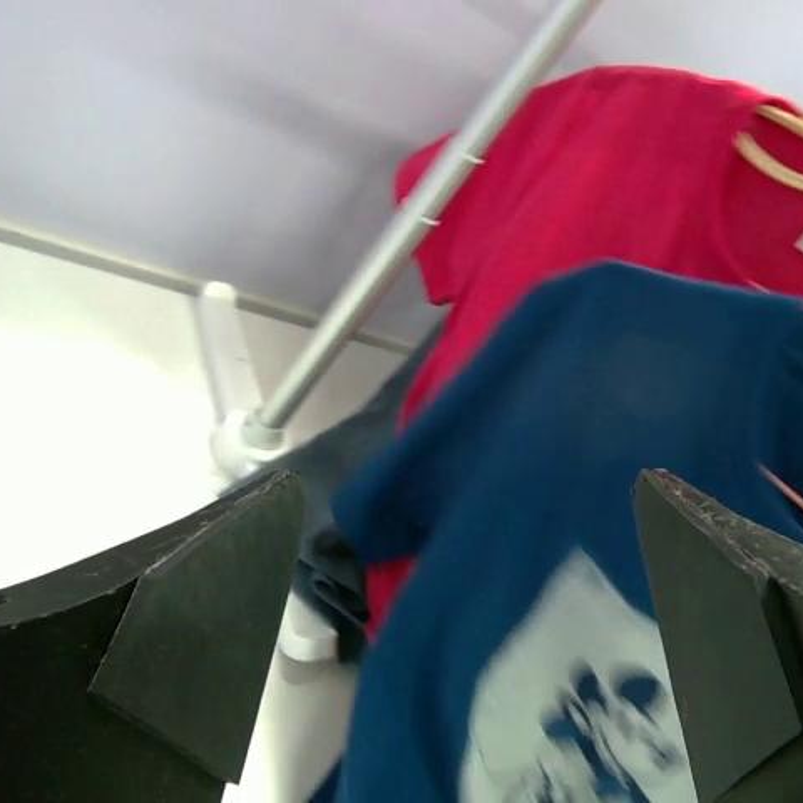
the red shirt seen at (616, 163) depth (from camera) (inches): 18.7
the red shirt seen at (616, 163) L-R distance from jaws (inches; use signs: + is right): 3.8
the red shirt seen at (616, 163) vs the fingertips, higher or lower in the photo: higher
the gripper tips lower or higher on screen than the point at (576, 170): lower
